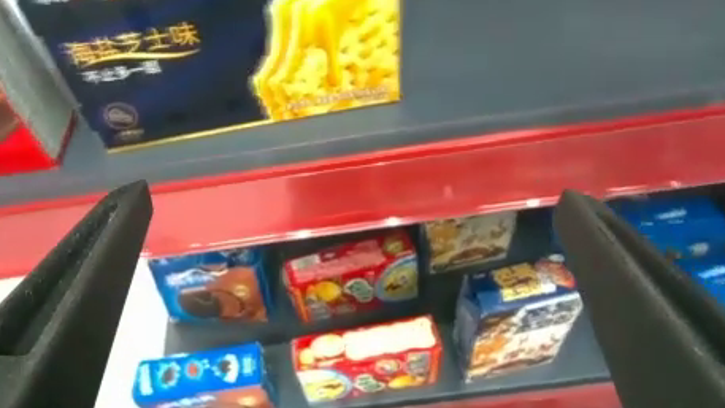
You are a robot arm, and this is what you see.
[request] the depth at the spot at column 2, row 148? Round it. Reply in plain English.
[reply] It's 24 centimetres away.
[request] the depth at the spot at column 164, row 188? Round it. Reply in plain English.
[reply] It's 25 centimetres away.
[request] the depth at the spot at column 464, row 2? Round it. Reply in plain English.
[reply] It's 33 centimetres away.
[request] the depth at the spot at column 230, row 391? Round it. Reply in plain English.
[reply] It's 51 centimetres away.
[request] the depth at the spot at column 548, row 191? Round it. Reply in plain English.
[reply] It's 27 centimetres away.
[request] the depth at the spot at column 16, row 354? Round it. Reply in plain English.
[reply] It's 7 centimetres away.
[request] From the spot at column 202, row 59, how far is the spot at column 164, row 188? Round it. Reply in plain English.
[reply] Around 6 centimetres, point to point.
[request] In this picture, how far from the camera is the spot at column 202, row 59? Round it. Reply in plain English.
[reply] Maybe 23 centimetres.
